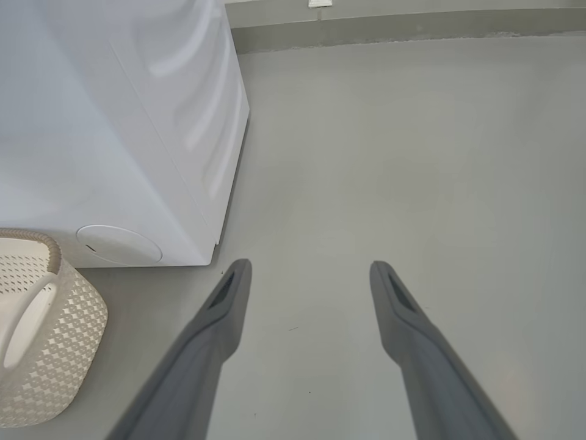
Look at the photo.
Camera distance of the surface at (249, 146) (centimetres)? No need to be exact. around 62 cm
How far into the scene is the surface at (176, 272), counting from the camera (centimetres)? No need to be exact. around 45 cm
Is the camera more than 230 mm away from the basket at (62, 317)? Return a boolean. true
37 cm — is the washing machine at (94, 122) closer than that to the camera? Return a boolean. true
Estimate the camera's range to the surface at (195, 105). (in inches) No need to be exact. around 16 in
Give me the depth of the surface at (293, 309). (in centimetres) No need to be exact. around 39 cm
